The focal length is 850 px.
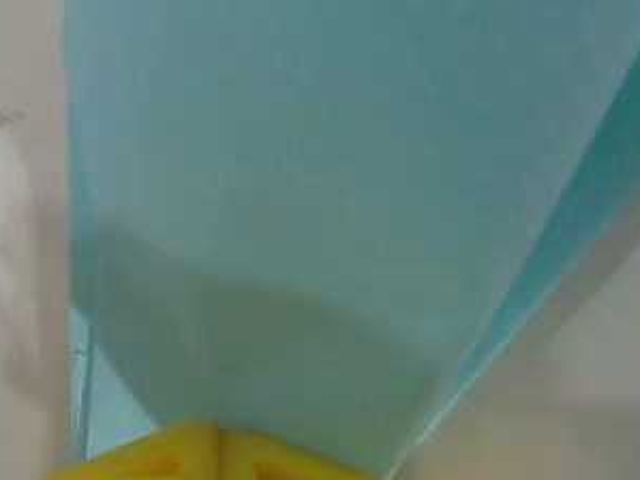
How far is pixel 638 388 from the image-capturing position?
0.07m

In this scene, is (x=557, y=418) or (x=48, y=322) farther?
(x=48, y=322)

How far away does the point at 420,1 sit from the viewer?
69 mm

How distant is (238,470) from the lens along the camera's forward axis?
0.08 m

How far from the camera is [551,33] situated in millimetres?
65

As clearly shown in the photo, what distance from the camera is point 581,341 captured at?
7.1 cm

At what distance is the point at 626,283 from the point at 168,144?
0.149 feet

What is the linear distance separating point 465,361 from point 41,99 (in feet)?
0.18

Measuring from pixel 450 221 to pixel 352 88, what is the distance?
14mm

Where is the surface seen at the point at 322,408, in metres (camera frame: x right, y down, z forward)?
(0.000, 0.016, 0.087)

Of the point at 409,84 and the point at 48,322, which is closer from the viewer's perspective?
the point at 409,84

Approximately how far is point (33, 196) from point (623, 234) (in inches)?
2.71

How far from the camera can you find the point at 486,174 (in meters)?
0.07

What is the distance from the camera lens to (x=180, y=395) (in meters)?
0.10

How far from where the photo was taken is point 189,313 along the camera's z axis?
93mm

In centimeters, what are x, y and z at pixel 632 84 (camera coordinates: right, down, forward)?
(2.2, -1.1, 6.3)

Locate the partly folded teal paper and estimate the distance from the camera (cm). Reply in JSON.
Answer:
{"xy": [390, 9], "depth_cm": 7.0}
